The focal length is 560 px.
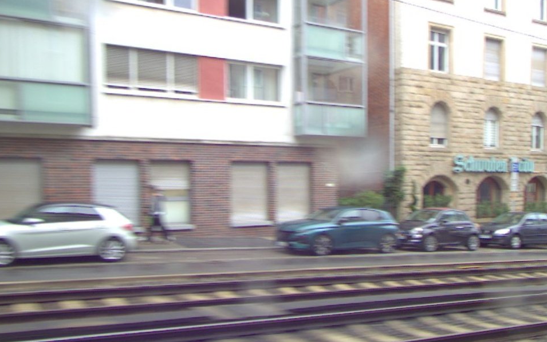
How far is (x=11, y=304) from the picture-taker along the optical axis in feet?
26.0

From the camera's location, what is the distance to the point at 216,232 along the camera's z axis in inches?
797

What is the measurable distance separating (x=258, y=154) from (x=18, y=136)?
8.46 metres

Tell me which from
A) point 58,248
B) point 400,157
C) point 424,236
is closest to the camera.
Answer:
point 58,248

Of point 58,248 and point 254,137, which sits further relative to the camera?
point 254,137

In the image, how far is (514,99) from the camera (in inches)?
1176

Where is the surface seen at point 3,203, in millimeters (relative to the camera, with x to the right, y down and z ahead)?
(-8100, 912, 16535)

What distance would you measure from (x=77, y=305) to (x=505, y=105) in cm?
2635

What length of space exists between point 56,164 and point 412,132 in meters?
15.5

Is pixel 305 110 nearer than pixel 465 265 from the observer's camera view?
No

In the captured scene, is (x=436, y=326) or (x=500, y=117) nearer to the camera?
(x=436, y=326)

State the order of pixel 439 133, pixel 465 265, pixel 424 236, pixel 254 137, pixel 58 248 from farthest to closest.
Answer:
1. pixel 439 133
2. pixel 254 137
3. pixel 424 236
4. pixel 465 265
5. pixel 58 248

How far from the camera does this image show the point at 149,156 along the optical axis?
18.9 metres

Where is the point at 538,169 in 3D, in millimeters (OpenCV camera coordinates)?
(14152, -48, 30940)

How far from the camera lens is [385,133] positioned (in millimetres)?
25993

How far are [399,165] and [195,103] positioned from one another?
33.2ft

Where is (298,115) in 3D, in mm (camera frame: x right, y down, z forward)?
(942, -2006, 21701)

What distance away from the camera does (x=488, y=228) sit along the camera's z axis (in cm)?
2263

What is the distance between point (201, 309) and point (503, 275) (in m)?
8.81

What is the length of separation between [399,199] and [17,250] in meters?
17.2

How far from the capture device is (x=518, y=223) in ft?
74.1

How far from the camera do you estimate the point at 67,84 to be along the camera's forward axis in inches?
662

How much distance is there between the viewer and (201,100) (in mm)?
20084
